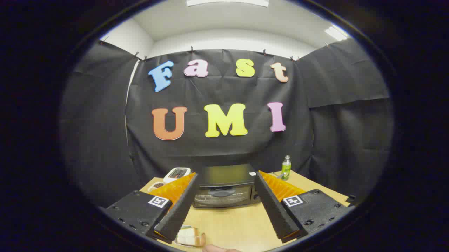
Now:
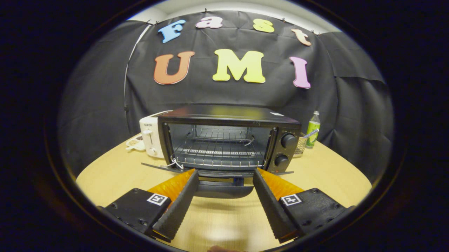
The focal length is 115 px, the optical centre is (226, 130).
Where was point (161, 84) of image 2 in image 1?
[162, 139]
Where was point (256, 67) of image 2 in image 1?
[240, 121]
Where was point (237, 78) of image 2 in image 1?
[225, 133]
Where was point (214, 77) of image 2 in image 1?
[206, 134]
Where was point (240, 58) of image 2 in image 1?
[225, 114]
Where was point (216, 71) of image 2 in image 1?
[207, 128]
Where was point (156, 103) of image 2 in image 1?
[161, 156]
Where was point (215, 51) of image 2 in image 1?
[204, 108]
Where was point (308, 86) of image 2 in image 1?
[283, 128]
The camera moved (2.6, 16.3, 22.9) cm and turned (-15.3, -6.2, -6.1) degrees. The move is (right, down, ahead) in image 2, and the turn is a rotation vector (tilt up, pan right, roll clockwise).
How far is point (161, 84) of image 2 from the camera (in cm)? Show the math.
Same point in image 1: (162, 139)
Lens distortion: too large to triangulate
Estimated depth: about 62.6 cm
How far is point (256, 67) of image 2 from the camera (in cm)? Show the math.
Same point in image 1: (240, 121)
Lens distortion: too large to triangulate
Estimated depth: about 62.4 cm
